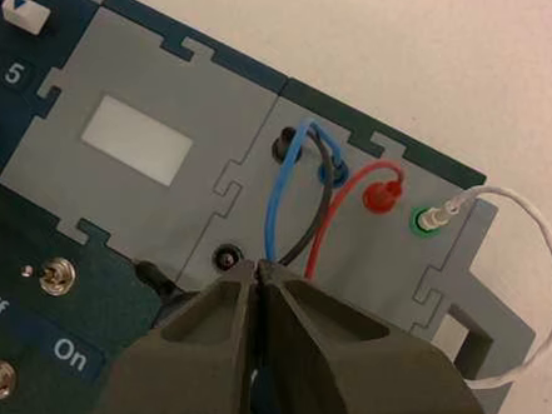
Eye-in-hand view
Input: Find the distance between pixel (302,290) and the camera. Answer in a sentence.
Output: From the viewpoint of this photo, pixel (302,290) is 97 mm away.
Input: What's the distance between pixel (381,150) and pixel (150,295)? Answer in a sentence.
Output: distance from pixel (381,150) to pixel (150,295) is roughly 121 mm
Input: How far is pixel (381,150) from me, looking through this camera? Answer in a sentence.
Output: From the viewpoint of this photo, pixel (381,150) is 240 mm away.
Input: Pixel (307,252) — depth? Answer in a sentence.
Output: From where the picture was taken, pixel (307,252) is about 236 mm away.
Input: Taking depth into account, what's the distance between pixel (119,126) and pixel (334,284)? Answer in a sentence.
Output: From pixel (119,126) to pixel (334,284) it is 121 mm.
